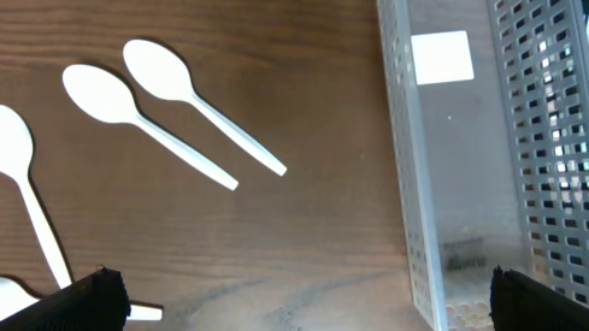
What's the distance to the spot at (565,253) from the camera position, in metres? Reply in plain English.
Measured from the camera, the spot at (565,253) is 0.289 metres away.
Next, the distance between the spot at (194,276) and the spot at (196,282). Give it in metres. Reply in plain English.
Straight-line distance, the spot at (194,276) to the spot at (196,282): 0.005 metres.
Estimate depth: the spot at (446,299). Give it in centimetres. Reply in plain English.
The distance between the lens and the spot at (446,299) is 33.2 centimetres.
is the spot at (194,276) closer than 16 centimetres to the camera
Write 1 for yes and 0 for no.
0
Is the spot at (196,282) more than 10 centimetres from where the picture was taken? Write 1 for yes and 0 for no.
1
